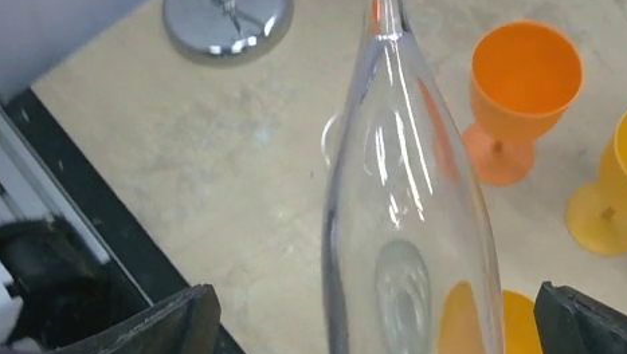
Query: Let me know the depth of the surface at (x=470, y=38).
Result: 0.622 m
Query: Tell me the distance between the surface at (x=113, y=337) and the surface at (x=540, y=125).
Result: 0.382 m
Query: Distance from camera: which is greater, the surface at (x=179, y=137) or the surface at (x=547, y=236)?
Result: the surface at (x=179, y=137)
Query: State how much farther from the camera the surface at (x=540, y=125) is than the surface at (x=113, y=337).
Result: 0.317 m
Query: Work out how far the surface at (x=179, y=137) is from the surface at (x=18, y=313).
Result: 0.248 m
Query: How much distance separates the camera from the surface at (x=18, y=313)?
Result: 0.439 m
